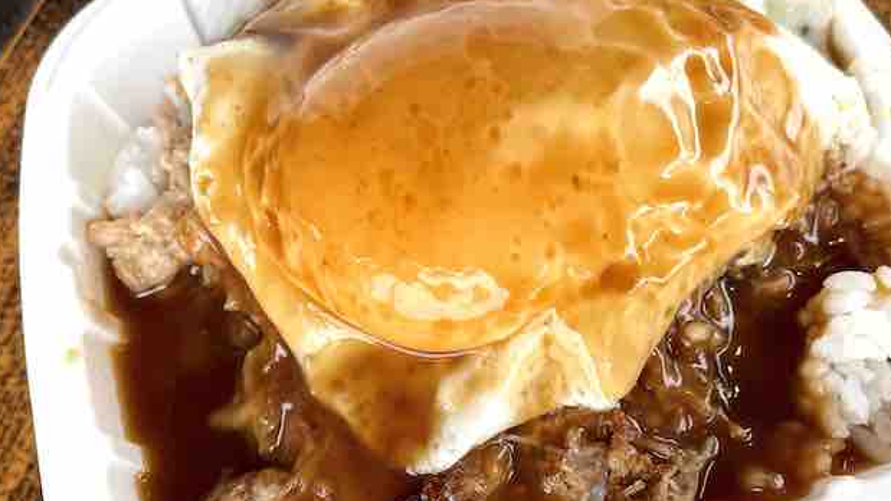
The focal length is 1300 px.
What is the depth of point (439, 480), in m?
0.217
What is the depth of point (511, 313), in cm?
20.9
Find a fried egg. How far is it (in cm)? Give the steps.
Location: (497, 160)
Endpoints: (226, 246), (819, 56)
Span in pixels = √((819 − 226)² + (246 − 56)²) = 623 px
Real span ≈ 10.2 cm
Depth = focal length × real span / span in pixels = 1300 × 10.2 / 623 = 21.3 cm
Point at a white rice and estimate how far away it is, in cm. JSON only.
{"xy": [874, 354], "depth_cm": 22.3}
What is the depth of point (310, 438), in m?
0.222
